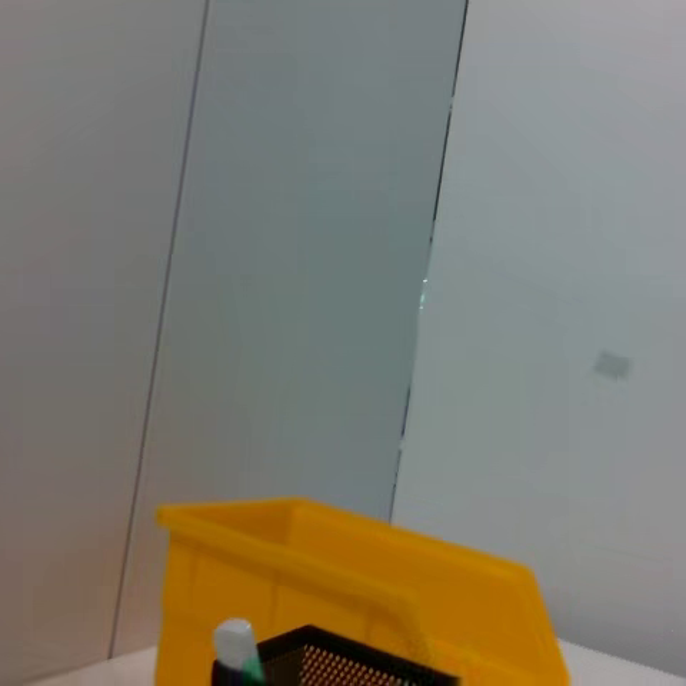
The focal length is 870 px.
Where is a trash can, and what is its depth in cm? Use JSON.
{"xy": [340, 585], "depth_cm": 44.8}
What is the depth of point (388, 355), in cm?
89.3
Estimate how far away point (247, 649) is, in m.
0.313
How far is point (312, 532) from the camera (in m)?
0.612
